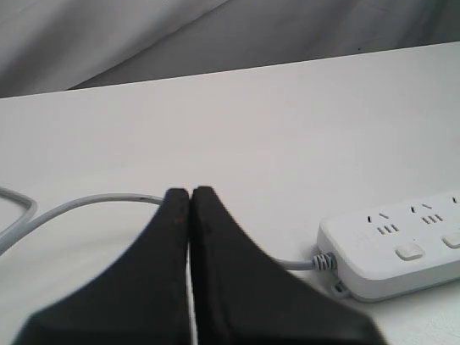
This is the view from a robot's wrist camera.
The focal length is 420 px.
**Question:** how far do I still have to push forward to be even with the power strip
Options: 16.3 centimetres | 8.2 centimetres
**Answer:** 16.3 centimetres

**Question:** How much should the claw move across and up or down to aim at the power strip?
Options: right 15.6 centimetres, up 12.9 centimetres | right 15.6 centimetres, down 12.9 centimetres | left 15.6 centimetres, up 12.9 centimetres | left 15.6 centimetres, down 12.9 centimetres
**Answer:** right 15.6 centimetres, down 12.9 centimetres

